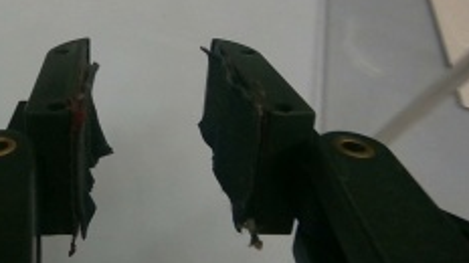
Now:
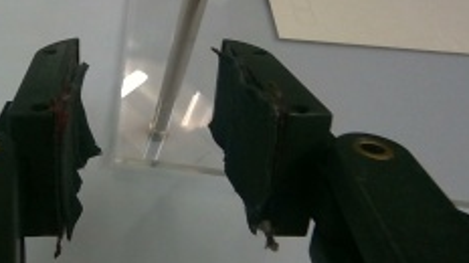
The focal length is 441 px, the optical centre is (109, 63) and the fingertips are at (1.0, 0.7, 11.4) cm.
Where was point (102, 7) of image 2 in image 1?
[297, 43]
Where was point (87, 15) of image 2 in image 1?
[284, 48]
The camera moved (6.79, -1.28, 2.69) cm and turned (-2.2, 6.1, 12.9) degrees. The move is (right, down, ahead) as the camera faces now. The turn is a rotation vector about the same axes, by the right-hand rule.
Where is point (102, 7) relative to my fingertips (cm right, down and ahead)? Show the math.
In image 1: (297, 43)
Lens distortion: small
Corrected for the turn = (297, 43) rotated by (2.2, -6.1, -12.9) degrees = (234, -8)
Disparity in x = 234 − 102 = 132 px
Pixels from centre = 234 − 109 = 125 px
Depth = (focal length × move right − pixels from centre × move ahead) / disparity = (441 × 6.79 − 125 × 2.69) / 132 = (2994.39 − 336.25) / 132 = 2658.14 / 132 = 20.1 cm
Right of the camera = (x − centre x) × depth / focal length = (102 − 109) × 20.1 / 441 = -0.3 cm
Down from the camera = (y − centre y) × depth / focal length = (7 − 63) × 20.1 / 441 = -2.6 cm
From the fingertips = (right, down, depth) − fingertips = (-0.3, -2.6, 20.1) − (1.0, 0.7, 11.4) = (-1.3, -3.3, 8.7) cm
Between the fingers? no
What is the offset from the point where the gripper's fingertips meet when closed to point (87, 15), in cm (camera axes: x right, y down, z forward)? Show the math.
In image 1: (284, 48)
Lens distortion: small
Corrected for the turn = (284, 48) rotated by (2.2, -6.1, -12.9) degrees = (223, 0)
Disparity in x = 223 − 87 = 136 px
Pixels from centre = 223 − 109 = 114 px
Depth = (focal length × move right − pixels from centre × move ahead) / disparity = (441 × 6.79 − 114 × 2.69) / 136 = (2994.39 − 306.66) / 136 = 2687.73 / 136 = 19.8 cm
Right of the camera = (x − centre x) × depth / focal length = (87 − 109) × 19.8 / 441 = -1.0 cm
Down from the camera = (y − centre y) × depth / focal length = (15 − 63) × 19.8 / 441 = -2.2 cm
From the fingertips = (right, down, depth) − fingertips = (-1.0, -2.2, 19.8) − (1.0, 0.7, 11.4) = (-2.0, -2.9, 8.4) cm
Between the fingers? no
